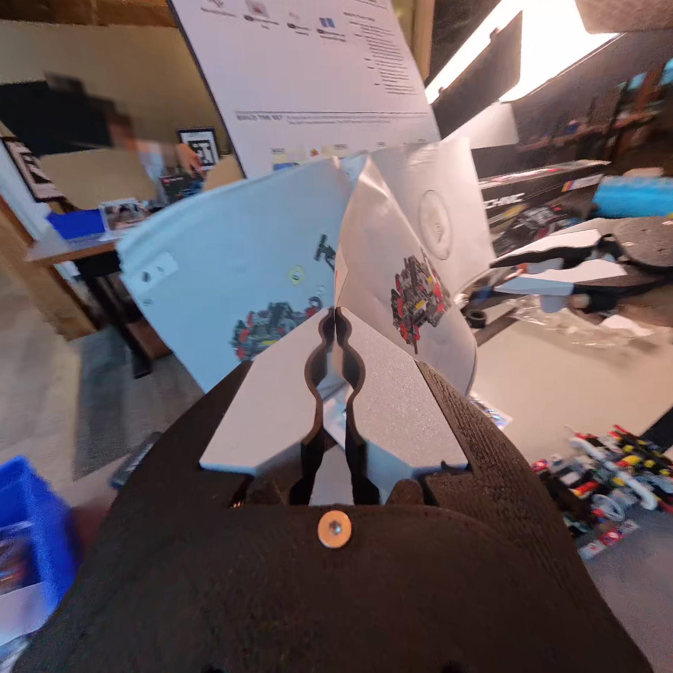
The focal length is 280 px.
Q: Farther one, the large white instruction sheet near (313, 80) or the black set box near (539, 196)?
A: The black set box
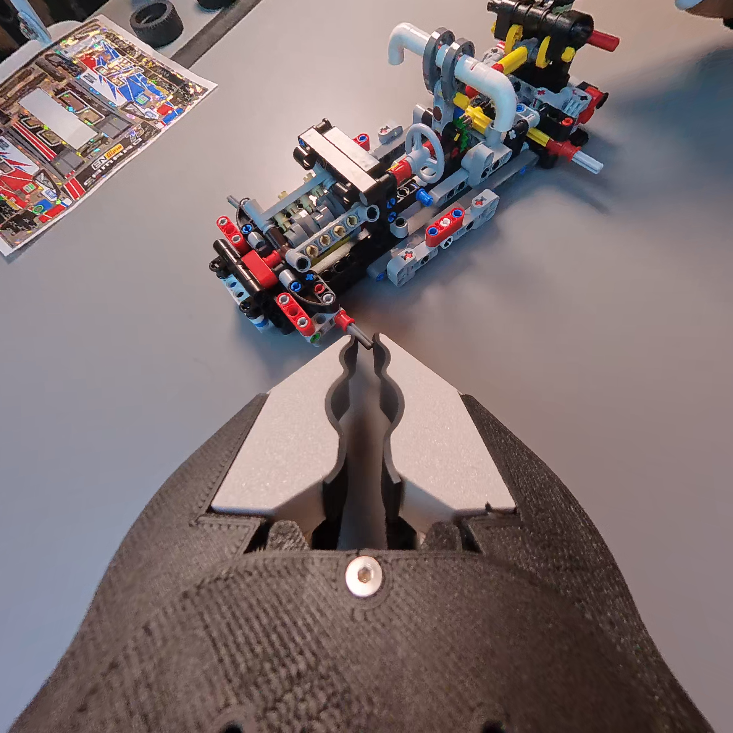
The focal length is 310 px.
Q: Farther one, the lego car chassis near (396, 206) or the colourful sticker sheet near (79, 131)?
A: The colourful sticker sheet
